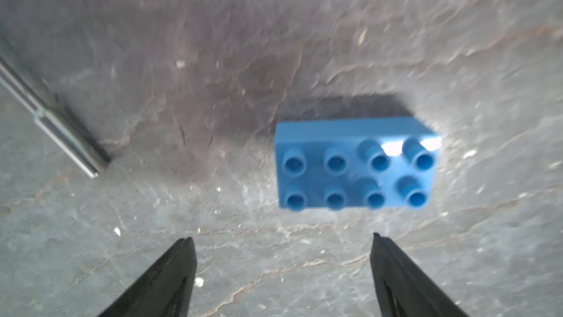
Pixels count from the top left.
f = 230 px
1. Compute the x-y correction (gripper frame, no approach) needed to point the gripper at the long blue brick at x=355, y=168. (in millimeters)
Shift 30 mm to the right and 34 mm up.
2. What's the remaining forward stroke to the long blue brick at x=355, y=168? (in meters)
Roughly 0.011 m ahead of the tips.
